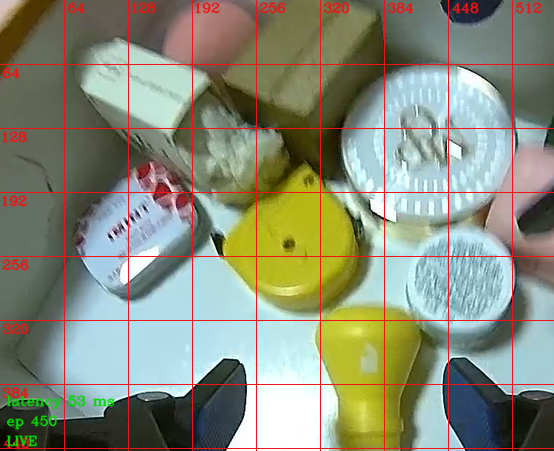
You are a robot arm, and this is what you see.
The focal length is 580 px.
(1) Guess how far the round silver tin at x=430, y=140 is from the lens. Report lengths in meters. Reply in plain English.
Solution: 0.22m or so.
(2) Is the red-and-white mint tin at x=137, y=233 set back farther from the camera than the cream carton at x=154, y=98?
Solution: Yes
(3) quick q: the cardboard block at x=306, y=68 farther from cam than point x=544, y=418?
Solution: Yes
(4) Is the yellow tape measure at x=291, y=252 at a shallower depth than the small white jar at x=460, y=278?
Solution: No
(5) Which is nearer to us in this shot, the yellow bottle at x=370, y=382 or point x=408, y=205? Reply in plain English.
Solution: The yellow bottle at x=370, y=382.
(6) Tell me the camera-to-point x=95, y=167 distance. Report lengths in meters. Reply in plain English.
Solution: 0.26m from the camera.
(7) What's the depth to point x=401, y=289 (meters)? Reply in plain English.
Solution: It's 0.23m away.
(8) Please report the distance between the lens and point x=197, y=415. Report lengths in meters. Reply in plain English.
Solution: Roughly 0.10m.
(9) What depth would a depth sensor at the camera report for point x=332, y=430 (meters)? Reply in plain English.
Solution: I'd say 0.21m.
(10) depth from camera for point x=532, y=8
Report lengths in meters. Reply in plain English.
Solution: 0.17m or so.
